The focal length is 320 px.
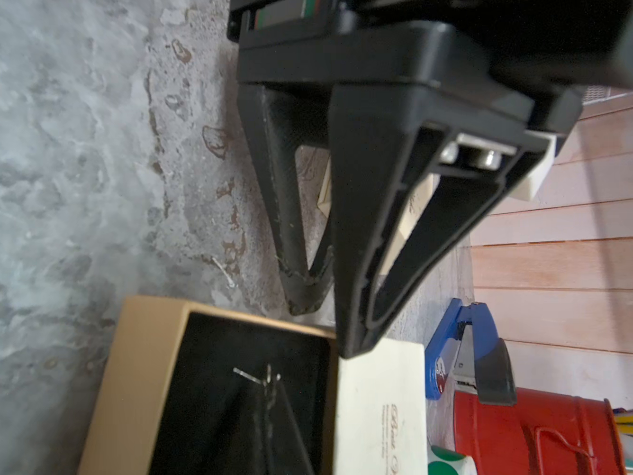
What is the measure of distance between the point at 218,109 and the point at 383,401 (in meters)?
0.130

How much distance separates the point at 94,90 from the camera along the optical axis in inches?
3.30

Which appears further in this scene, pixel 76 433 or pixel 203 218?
pixel 203 218

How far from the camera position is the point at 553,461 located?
311 millimetres

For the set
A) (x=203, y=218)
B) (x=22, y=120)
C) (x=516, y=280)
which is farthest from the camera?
(x=516, y=280)

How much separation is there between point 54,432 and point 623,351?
0.603 m

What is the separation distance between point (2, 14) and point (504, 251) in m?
0.623

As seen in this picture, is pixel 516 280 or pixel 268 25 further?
pixel 516 280

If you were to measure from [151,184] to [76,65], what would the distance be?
38 mm

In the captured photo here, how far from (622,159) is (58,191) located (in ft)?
2.248

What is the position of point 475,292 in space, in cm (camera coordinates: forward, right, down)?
(56.5, 24.9, 8.0)

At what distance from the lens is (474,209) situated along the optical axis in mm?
104

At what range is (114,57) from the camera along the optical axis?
0.294 feet

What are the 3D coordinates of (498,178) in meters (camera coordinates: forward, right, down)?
(0.098, 0.050, -0.016)

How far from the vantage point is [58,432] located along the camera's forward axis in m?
0.072

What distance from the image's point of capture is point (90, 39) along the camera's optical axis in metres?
0.084

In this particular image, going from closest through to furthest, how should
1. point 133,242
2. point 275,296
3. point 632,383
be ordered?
point 133,242
point 275,296
point 632,383

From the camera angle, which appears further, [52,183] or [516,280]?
[516,280]

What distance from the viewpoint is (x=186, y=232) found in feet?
0.352

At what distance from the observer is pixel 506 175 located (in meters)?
0.104

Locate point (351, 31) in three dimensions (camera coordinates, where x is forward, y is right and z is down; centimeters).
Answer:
(6.7, 0.7, -4.1)

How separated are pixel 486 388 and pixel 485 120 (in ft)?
0.844

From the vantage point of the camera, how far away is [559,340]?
1.646ft
